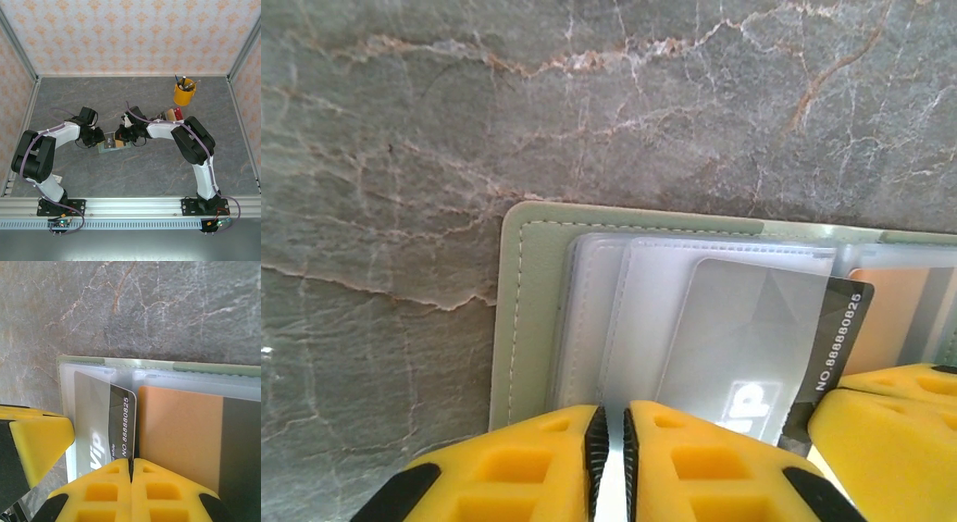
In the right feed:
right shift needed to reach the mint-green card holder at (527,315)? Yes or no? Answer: no
